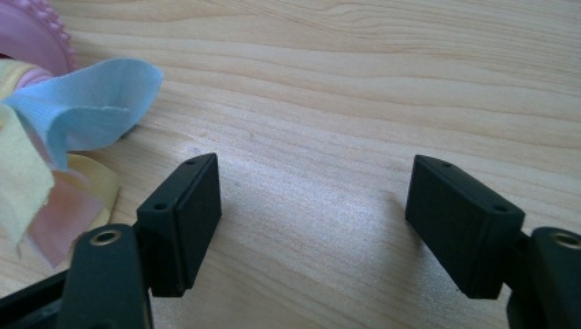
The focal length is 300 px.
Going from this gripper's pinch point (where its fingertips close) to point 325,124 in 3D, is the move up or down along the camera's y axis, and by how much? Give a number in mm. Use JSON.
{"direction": "up", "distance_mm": 23}

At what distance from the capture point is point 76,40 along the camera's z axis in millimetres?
147

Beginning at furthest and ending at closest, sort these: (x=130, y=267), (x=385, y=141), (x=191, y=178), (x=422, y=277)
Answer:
(x=385, y=141), (x=422, y=277), (x=191, y=178), (x=130, y=267)

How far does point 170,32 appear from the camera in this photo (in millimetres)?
150

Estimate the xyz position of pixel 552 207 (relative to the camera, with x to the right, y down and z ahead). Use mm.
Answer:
(94, 16, 106)

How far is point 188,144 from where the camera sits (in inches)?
4.65

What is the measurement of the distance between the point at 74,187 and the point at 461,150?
0.136 m

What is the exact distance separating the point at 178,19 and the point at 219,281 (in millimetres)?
133

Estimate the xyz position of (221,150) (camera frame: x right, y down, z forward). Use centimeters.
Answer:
(-2.7, -0.6, 11.7)

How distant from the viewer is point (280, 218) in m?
0.104

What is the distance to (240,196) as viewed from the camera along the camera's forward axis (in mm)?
108

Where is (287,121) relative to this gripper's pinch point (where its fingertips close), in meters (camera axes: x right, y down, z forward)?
(-0.010, -0.024, 0.012)

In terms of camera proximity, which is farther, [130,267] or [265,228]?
[265,228]

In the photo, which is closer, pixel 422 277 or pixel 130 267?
pixel 130 267

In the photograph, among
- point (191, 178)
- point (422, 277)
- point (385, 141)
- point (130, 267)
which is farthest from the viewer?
point (385, 141)

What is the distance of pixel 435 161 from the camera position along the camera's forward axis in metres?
0.085

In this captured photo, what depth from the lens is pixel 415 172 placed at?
8.6 centimetres

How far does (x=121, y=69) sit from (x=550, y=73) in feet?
0.600

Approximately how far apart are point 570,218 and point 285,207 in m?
0.100

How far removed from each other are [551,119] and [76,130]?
171 mm

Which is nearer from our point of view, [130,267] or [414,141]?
[130,267]

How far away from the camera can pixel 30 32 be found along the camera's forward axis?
9.8 cm

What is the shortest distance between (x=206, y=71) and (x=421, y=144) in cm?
9.9

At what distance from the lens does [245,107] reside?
12.7 cm

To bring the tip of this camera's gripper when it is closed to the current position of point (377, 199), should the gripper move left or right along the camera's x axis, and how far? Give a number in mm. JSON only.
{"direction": "right", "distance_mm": 23}

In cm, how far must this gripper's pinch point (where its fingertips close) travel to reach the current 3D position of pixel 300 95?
4.1

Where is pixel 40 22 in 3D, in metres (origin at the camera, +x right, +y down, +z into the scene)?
(-0.085, -0.048, 0.101)
